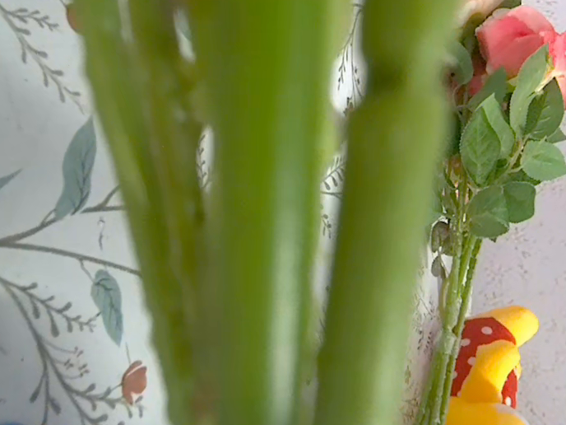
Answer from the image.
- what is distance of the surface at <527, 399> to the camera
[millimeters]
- about 650 millimeters
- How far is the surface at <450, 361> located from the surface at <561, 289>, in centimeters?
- about 33.9 centimeters
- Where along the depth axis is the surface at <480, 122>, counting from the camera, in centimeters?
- about 41.6 centimeters
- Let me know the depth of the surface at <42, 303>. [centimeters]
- about 13.3 centimeters
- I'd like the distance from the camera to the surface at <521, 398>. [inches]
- about 25.7 inches
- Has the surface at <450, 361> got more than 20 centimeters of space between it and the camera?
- yes
